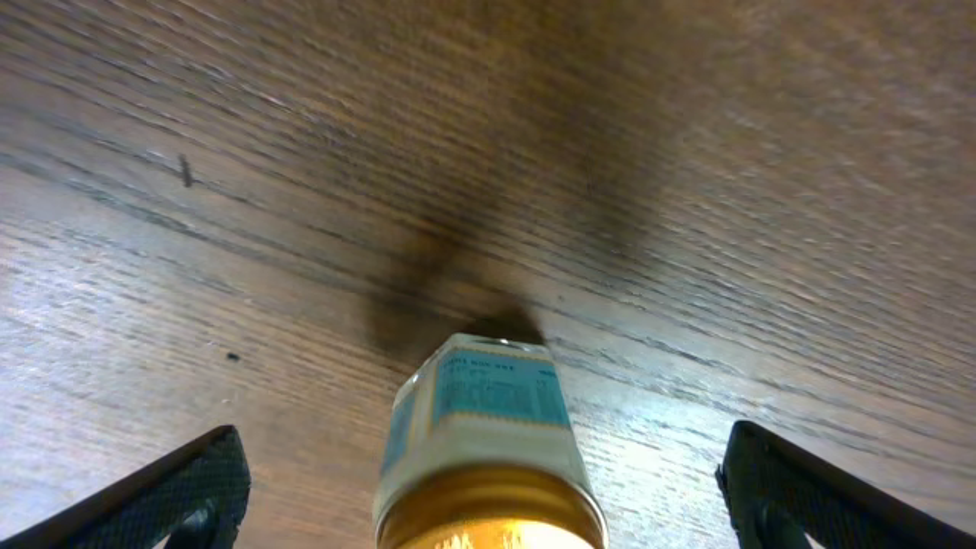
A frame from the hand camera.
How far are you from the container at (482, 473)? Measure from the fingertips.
1.9 cm.
